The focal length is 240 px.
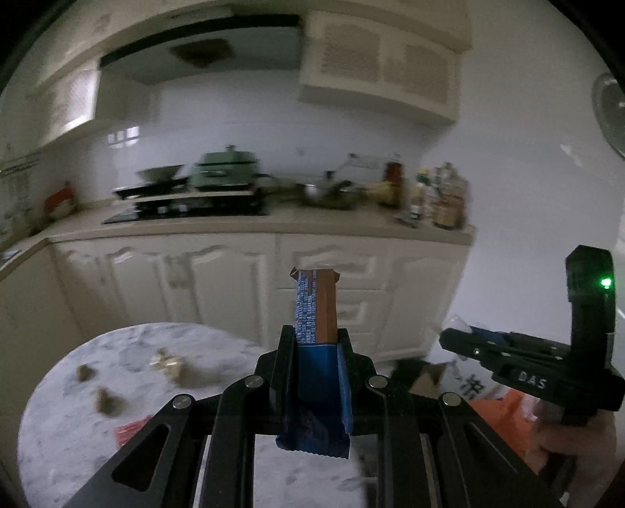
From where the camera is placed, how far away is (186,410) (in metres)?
0.062

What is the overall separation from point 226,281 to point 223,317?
0.163 metres

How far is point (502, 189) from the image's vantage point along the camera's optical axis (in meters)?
0.686

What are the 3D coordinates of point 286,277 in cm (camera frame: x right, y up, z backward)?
(-8.8, -2.4, -85.7)

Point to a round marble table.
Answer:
[78,449]

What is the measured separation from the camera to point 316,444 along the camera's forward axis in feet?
0.281

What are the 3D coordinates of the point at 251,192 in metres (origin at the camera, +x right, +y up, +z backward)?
(-0.214, 0.277, -0.825)

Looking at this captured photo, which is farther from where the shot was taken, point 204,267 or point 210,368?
point 204,267

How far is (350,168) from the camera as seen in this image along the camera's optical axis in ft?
4.056

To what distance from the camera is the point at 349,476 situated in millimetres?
189

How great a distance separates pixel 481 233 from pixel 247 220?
2.929 feet

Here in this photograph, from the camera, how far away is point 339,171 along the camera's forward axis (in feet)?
4.067

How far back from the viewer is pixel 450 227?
88.3cm

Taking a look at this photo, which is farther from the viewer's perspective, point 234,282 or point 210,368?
point 234,282

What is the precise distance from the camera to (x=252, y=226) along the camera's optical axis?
76.5cm

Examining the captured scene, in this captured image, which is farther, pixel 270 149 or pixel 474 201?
pixel 270 149

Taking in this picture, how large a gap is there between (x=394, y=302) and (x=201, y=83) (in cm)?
148.6

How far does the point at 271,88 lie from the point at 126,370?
133.4 centimetres
